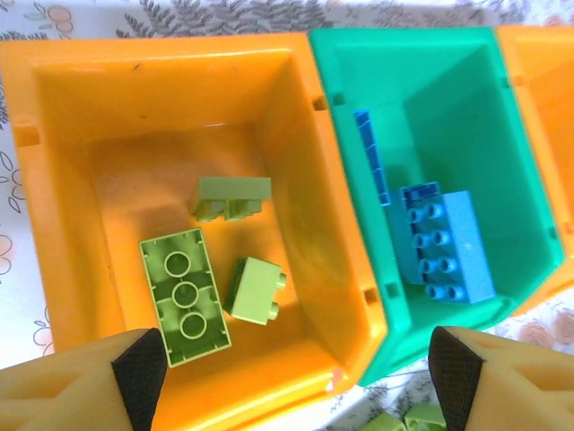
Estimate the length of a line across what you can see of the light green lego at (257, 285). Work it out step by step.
True size: about 3.1 cm
Edges: (247, 320), (265, 262)
Size in the image = sqrt((265 - 247)^2 + (320 - 262)^2) = 61 px
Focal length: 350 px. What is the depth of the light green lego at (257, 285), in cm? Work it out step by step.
Distance = focal length * true size / size in the image = 350 * 3.1 / 61 = 17.8 cm
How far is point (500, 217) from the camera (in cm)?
21.2
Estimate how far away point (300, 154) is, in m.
0.171
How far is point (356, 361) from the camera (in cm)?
16.6
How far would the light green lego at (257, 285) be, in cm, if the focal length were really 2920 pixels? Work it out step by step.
Distance = focal length * true size / size in the image = 2920 * 3.1 / 61 = 148.4 cm
